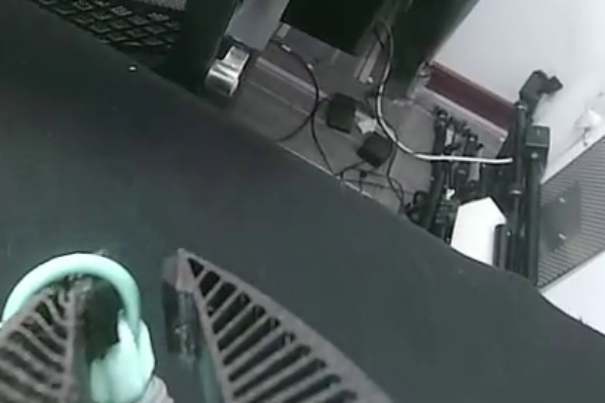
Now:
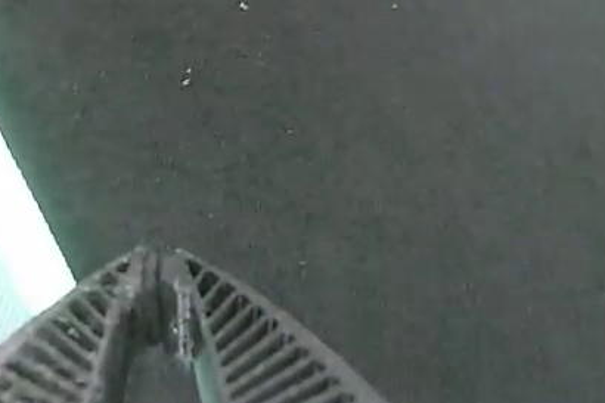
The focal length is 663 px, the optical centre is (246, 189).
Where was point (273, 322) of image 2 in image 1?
on the gripper
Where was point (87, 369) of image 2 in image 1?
on the gripper
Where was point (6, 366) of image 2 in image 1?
on the gripper
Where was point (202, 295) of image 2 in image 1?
on the gripper
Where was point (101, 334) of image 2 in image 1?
on the gripper
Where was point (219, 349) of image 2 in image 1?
on the gripper
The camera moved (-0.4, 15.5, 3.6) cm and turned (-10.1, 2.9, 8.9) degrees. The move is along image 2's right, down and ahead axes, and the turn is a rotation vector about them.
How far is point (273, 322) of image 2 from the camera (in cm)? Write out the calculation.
In image 1: it moves with the camera, so can't triangulate
Depth by eye: about 11.2 cm
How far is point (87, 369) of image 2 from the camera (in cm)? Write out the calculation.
In image 1: it moves with the camera, so can't triangulate
Depth by eye: about 10.1 cm
